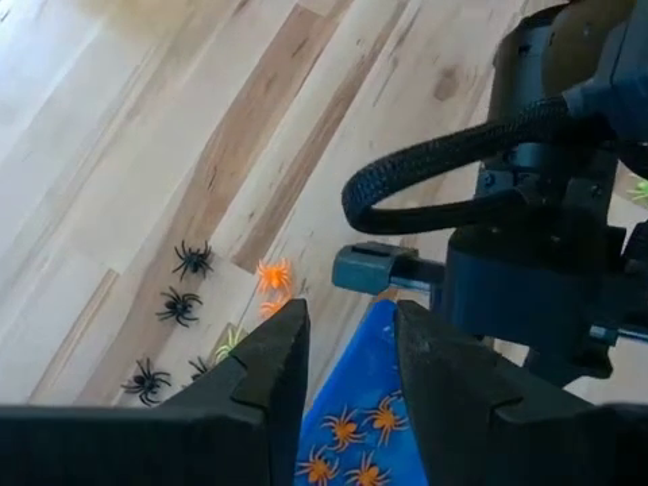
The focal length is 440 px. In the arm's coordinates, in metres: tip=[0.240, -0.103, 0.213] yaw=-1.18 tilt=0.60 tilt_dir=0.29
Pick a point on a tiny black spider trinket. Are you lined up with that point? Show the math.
Tiny black spider trinket: pixel (195, 257)
Where the gripper would land if lowered vertically: (311, 346)
Error right in the image: about -0.090 m
Error up in the image: about 0.067 m
Image right, in the arm's axes = (cos(yaw), sin(yaw)) = (cos(-1.18), sin(-1.18)) = (0.381, -0.925)
Image up, in the arm's axes = (-sin(yaw), cos(yaw)) = (0.925, 0.381)
Move = error right * image right + error up * image up = -0.090 * (0.381, -0.925) + 0.067 * (0.925, 0.381) = (0.028, 0.109) m
Target = tip + move = (0.240, -0.103) + (0.028, 0.109) = (0.268, 0.006) m
Length of the move = sqrt(0.028^2 + 0.109^2) = 0.113 m
Lined up (within 0.02 m)? 0.113 >= 0.02, so no
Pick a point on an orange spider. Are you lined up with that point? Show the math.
Orange spider: pixel (317, 465)
Where the gripper would land if lowered vertically: (311, 346)
Error right in the image: about 0.004 m
Error up in the image: about -0.082 m
Image right, in the arm's axes = (cos(yaw), sin(yaw)) = (cos(-1.18), sin(-1.18)) = (0.381, -0.925)
Image up, in the arm's axes = (-sin(yaw), cos(yaw)) = (0.925, 0.381)
Move = error right * image right + error up * image up = 0.004 * (0.381, -0.925) + (-0.082) * (0.925, 0.381) = (-0.074, -0.035) m
Target = tip + move = (0.240, -0.103) + (-0.074, -0.035) = (0.166, -0.138) m
Length of the move = sqrt((-0.074)^2 + (-0.035)^2) = 0.082 m
Lined up (within 0.02 m)? 0.082 >= 0.02, so no
